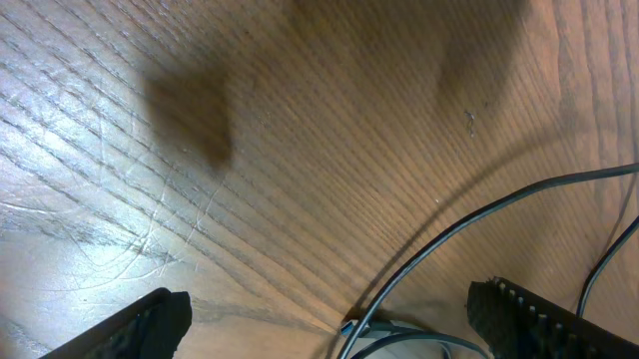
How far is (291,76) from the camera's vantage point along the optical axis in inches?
4.80

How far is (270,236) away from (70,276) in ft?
0.260

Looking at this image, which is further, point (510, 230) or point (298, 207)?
point (510, 230)

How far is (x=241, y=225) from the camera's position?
0.141m

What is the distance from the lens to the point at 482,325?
0.296 ft

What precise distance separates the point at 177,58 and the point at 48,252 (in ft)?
0.286

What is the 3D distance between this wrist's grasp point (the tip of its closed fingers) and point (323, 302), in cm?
8.9

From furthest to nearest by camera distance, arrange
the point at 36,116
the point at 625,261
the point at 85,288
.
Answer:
the point at 625,261 > the point at 85,288 > the point at 36,116

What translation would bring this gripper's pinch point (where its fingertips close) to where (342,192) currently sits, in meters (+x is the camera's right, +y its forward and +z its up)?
(0.011, 0.057, 0.028)

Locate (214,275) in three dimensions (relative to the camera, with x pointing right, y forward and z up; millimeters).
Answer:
(-49, 147, -43)

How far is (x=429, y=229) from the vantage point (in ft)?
0.597

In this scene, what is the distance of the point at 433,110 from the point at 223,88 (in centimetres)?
9.3

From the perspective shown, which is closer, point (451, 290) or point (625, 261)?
point (451, 290)

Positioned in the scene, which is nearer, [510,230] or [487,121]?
[487,121]

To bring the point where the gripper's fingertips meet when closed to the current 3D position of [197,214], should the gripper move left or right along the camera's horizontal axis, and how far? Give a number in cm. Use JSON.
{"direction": "left", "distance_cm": 5.0}

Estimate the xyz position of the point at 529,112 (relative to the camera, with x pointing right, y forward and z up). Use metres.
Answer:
(0.110, 0.170, 0.037)

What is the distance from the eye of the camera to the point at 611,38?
0.168 meters

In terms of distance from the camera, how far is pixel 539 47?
155mm

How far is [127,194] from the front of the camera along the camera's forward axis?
0.120m

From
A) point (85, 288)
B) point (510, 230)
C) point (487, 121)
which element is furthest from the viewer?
point (510, 230)

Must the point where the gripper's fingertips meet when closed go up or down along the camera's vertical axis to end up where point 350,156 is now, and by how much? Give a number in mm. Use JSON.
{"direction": "up", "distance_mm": 45}

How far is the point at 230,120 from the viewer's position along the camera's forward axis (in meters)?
0.121

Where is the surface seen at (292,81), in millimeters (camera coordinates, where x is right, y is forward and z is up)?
(-11, 123, 38)

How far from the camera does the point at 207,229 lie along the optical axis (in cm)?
13.7

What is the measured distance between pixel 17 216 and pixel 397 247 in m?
0.164

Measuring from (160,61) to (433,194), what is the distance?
0.454ft

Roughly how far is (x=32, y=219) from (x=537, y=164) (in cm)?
24.3
